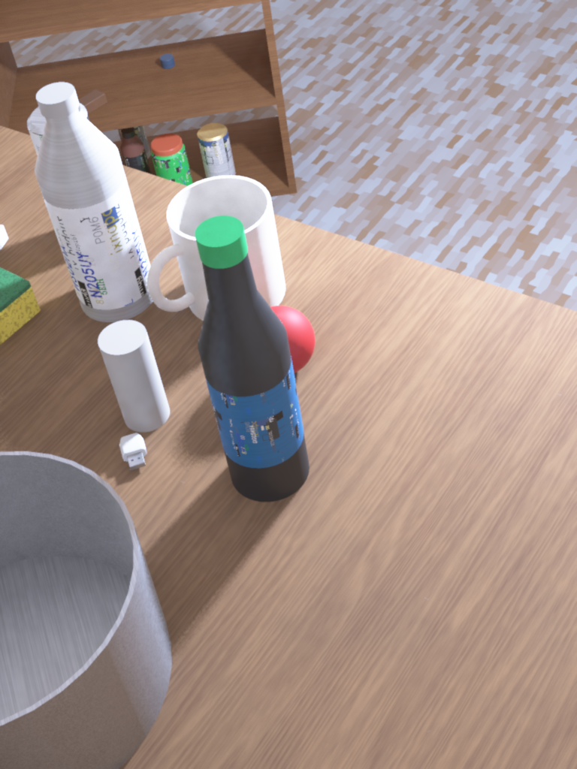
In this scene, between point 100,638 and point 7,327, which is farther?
point 7,327

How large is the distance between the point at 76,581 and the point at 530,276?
5.114ft

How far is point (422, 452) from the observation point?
32.87 inches

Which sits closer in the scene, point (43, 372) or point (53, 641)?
point (53, 641)

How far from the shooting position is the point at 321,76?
276.3 centimetres

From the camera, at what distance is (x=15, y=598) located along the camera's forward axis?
78.4cm

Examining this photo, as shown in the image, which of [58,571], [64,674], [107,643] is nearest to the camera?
[107,643]

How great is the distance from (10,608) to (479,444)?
359 mm

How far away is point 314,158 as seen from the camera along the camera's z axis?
8.304 feet

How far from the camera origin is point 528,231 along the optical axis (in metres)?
2.266

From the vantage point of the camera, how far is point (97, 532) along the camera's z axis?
764 mm

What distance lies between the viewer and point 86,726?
0.640 metres

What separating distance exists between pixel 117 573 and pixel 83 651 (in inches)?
2.49

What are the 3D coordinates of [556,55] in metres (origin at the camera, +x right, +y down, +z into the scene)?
(0.649, -0.796, 2.699)

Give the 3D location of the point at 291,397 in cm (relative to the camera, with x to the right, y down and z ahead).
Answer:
(0.2, 0.9, 76.3)

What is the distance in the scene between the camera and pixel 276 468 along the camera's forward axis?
0.795 meters

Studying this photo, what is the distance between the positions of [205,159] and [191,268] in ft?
5.152
